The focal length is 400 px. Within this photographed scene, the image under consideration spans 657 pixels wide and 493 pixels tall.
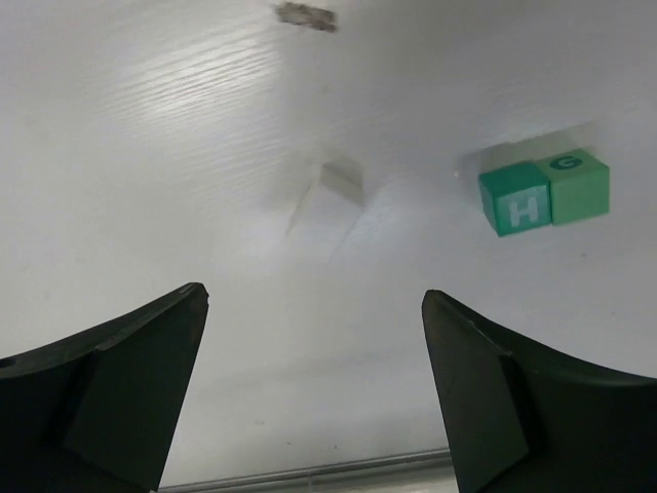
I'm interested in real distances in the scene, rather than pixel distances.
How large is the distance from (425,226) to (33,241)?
265mm

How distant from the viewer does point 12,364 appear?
7.3 centimetres

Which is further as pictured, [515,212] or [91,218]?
[91,218]

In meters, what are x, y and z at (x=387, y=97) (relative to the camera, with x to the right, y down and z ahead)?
(0.031, -0.080, 0.210)

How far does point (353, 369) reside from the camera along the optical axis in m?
0.327

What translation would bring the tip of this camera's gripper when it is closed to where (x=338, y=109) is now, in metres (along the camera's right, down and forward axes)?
(0.011, -0.092, 0.066)

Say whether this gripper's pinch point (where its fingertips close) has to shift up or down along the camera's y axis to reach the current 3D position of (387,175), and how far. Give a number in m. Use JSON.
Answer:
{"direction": "up", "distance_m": 0.060}

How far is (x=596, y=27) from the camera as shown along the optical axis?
0.614 ft

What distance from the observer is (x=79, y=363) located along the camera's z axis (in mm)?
75

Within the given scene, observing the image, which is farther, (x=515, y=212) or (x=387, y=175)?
(x=387, y=175)

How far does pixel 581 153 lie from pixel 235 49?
0.189 meters

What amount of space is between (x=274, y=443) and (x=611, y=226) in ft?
1.108

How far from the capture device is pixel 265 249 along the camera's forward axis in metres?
0.267

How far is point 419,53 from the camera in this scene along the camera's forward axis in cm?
19.8

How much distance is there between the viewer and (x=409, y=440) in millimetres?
376

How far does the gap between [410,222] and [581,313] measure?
14.6 cm

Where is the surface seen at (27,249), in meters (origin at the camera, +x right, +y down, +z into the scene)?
(-0.211, -0.001, 0.279)

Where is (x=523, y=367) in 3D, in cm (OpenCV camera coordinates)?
(3.7, 2.2, 7.5)

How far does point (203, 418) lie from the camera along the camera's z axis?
376 mm

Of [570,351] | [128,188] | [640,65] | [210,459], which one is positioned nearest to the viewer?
[640,65]

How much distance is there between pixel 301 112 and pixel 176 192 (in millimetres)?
94

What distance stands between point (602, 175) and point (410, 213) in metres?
0.100

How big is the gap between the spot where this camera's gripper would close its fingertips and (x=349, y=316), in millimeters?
151

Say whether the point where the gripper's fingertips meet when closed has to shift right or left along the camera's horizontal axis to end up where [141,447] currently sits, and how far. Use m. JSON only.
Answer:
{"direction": "left", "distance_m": 0.041}

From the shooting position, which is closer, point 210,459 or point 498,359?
point 498,359

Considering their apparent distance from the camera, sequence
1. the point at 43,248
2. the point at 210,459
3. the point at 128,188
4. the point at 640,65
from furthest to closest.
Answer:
the point at 210,459 > the point at 43,248 > the point at 128,188 > the point at 640,65

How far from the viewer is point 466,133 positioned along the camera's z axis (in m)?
0.218
